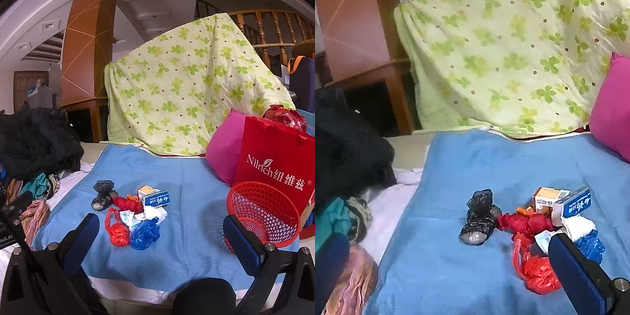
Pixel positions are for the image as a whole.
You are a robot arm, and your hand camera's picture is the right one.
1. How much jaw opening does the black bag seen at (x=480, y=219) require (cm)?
Approximately 7.1 cm.
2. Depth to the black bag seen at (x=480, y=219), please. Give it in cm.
Approximately 50.7 cm.
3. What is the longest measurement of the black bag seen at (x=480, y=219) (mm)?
Approximately 127 mm.
